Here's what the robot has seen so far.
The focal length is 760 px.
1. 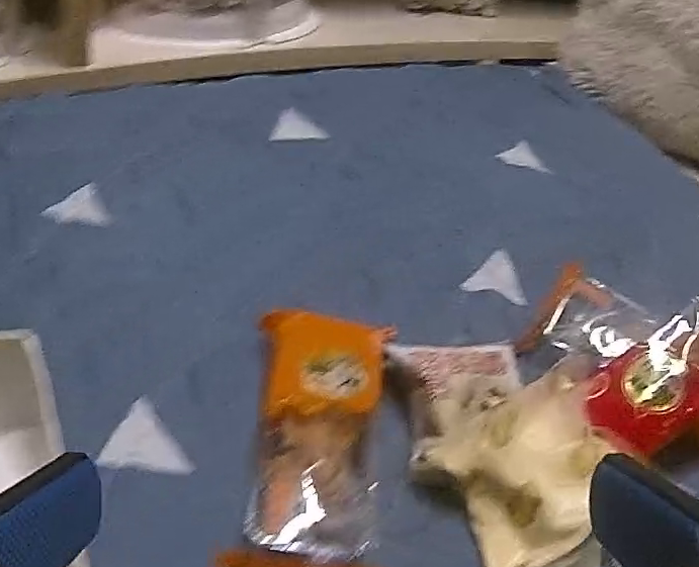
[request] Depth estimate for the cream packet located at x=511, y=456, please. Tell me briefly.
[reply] Estimated at 28 centimeters.
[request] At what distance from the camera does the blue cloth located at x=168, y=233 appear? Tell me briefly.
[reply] Around 38 centimeters.
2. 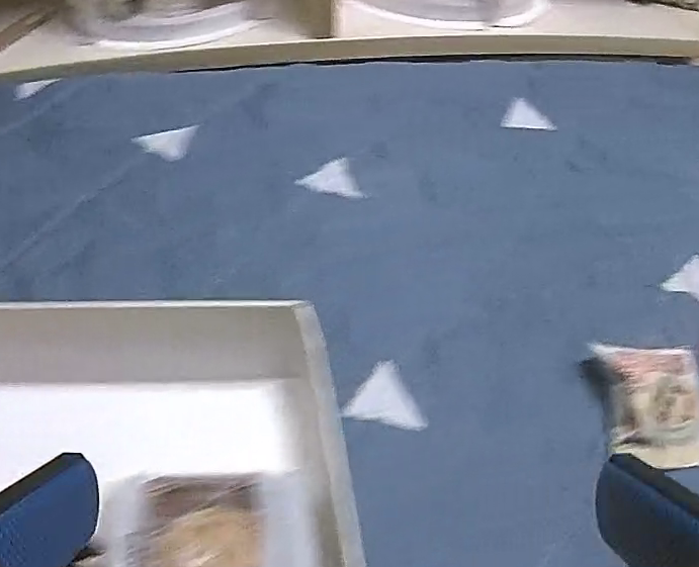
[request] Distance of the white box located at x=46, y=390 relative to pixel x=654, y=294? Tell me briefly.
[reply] approx 33 centimeters
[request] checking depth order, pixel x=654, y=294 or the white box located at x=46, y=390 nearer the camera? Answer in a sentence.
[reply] It's the white box located at x=46, y=390.
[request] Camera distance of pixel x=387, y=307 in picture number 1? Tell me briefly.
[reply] About 37 centimeters.
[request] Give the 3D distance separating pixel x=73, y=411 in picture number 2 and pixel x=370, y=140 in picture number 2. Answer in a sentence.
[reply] I get 26 centimeters.
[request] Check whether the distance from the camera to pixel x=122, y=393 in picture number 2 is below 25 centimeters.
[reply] No
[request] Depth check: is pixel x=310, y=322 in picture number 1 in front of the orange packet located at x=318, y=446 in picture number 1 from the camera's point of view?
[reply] No
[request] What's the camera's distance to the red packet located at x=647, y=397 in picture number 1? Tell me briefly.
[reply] Around 31 centimeters.
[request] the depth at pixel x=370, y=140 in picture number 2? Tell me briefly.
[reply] Roughly 48 centimeters.
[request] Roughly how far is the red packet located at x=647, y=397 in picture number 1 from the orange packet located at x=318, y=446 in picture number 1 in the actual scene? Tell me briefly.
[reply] Looks like 14 centimeters.
